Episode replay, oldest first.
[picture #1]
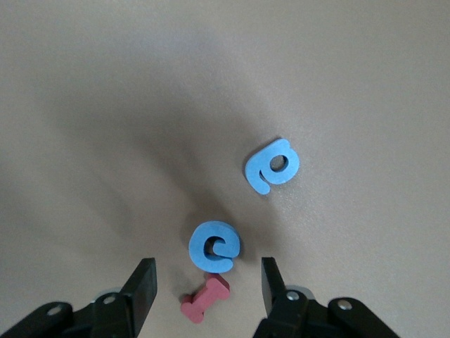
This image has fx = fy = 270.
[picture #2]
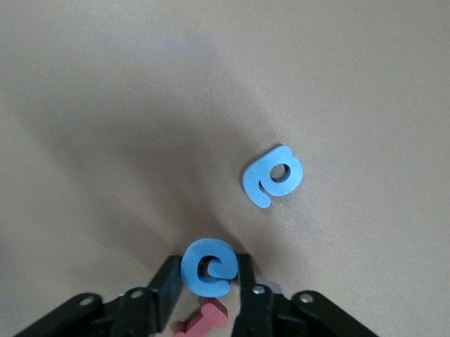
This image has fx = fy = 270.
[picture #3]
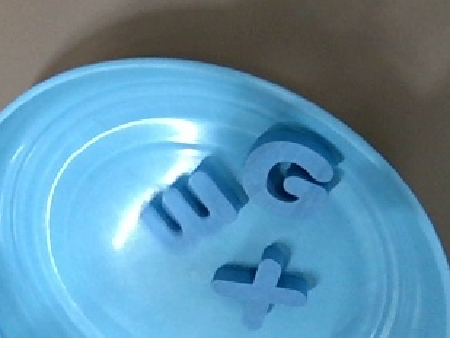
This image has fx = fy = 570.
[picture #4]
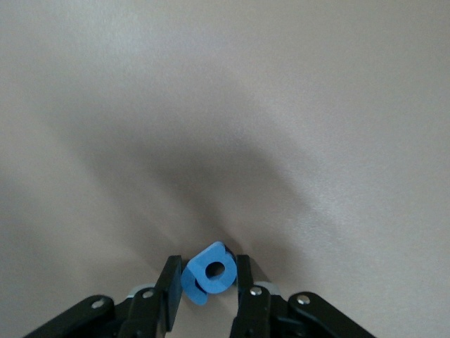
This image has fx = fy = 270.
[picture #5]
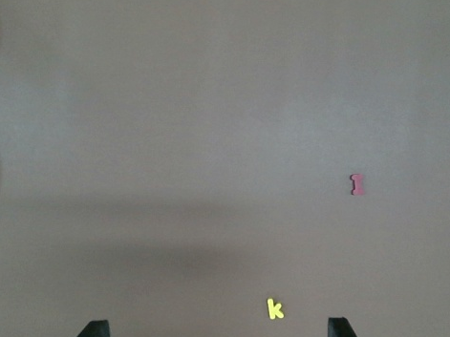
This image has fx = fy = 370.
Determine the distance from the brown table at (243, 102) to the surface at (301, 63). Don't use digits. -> Four inches
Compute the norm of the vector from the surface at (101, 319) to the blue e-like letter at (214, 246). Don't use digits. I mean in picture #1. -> Three inches
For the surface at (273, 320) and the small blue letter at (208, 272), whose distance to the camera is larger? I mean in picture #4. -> The small blue letter at (208, 272)
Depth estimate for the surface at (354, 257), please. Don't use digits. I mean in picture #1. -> Seven inches
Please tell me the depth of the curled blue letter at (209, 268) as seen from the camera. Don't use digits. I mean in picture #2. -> Six inches
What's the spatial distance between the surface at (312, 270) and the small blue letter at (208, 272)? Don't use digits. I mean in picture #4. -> Two inches
